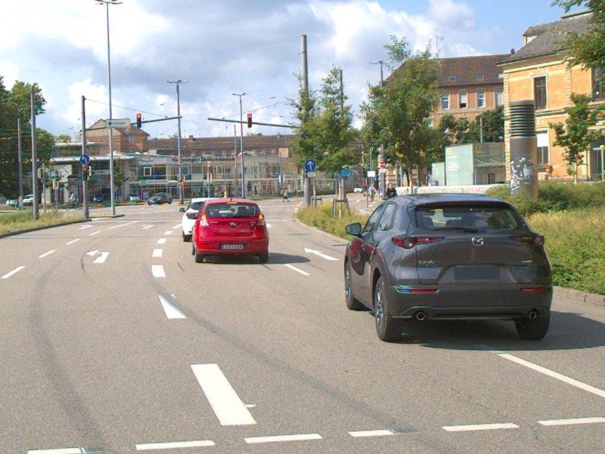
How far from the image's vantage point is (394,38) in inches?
936

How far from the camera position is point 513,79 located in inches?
2903

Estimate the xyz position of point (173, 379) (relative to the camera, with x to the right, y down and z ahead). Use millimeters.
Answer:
(-1093, 1232, 7465)

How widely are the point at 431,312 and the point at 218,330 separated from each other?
8.20 ft

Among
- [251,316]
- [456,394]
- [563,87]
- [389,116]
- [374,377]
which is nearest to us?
[456,394]

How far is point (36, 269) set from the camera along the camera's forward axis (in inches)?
734

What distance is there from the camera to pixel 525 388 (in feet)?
23.6

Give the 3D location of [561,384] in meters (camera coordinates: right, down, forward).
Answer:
(2.09, 1.22, 7.43)

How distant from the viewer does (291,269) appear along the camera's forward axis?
18751 millimetres

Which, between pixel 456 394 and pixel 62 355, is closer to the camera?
pixel 456 394

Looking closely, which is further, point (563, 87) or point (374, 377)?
point (563, 87)

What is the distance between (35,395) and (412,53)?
1883 centimetres

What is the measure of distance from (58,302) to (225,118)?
4250cm

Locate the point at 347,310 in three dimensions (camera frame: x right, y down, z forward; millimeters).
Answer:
(598, 1076, 12068)

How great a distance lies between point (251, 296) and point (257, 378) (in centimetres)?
617

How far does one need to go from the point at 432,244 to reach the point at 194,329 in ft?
10.2

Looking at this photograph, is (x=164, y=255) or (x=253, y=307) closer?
(x=253, y=307)

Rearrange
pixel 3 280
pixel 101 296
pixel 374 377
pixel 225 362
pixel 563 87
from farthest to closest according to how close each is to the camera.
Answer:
1. pixel 563 87
2. pixel 3 280
3. pixel 101 296
4. pixel 225 362
5. pixel 374 377

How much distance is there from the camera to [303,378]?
7.63 m

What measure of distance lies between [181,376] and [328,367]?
136cm

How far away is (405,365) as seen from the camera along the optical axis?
8.18 metres

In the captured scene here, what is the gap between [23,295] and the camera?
1382cm

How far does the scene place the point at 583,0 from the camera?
12267 millimetres
